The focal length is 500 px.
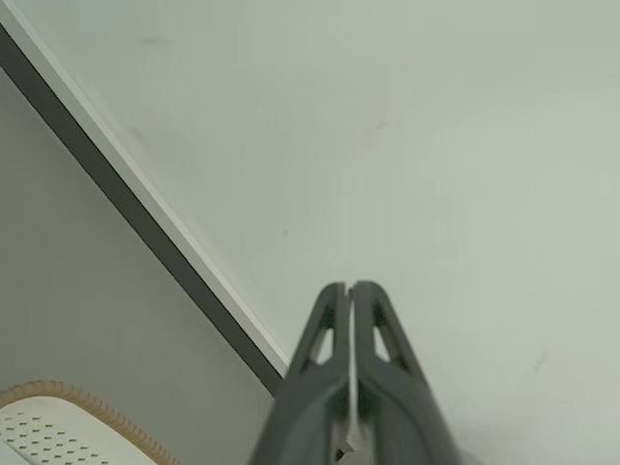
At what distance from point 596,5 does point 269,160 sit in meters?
0.389

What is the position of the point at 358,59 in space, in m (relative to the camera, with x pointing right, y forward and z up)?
(0.053, 0.551, 0.188)

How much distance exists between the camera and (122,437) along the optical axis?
1.386 feet

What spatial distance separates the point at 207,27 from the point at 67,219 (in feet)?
0.956

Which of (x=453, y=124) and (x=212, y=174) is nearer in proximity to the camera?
(x=453, y=124)

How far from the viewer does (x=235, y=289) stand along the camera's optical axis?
0.759m

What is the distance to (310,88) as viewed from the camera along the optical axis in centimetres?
57.9

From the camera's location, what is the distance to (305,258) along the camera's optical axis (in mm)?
705

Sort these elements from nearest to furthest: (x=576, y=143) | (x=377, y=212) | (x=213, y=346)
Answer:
(x=576, y=143) < (x=377, y=212) < (x=213, y=346)

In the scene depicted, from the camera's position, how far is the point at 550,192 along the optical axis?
0.583 meters

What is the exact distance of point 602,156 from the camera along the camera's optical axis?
549mm

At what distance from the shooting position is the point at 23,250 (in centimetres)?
57.0

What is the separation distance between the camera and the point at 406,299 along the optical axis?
2.316 ft

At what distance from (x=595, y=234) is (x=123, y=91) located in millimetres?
606

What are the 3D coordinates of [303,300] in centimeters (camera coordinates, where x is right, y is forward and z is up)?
(-0.8, 74.3, -10.2)

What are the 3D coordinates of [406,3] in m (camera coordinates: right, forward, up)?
(0.099, 0.513, 0.233)

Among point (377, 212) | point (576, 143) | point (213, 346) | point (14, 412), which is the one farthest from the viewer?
point (213, 346)

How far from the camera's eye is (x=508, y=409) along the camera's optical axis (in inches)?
30.74

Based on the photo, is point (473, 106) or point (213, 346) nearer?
point (473, 106)

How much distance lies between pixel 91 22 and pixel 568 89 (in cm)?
53.4

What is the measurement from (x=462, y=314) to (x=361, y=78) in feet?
1.180

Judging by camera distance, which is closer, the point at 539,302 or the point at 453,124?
the point at 453,124

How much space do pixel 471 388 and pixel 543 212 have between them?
0.327 meters
